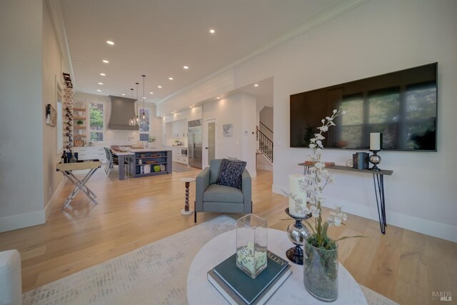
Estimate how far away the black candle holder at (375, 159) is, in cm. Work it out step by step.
Endpoints: (375, 150), (375, 170)
Real span ≈ 28.4 cm
Span in pixels = 170 - 150 = 20 px
Focal length ≈ 170 px
Depth = focal length * real span / span in pixels = 170 * 28.4 / 20 = 241.4 cm
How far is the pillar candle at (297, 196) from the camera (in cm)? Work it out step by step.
Endpoints: (297, 174), (297, 217)
Real span ≈ 29.0 cm
Span in pixels = 217 - 174 = 43 px
Depth = focal length * real span / span in pixels = 170 * 29.0 / 43 = 114.7 cm
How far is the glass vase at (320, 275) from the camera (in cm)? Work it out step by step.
Endpoints: (320, 248), (320, 300)
Real span ≈ 26.6 cm
Span in pixels = 300 - 248 = 52 px
Depth = focal length * real span / span in pixels = 170 * 26.6 / 52 = 87.0 cm
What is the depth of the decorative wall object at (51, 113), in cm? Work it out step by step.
Endpoints: (50, 104), (50, 126)
Real span ≈ 37.5 cm
Span in pixels = 126 - 104 = 22 px
Depth = focal length * real span / span in pixels = 170 * 37.5 / 22 = 289.8 cm
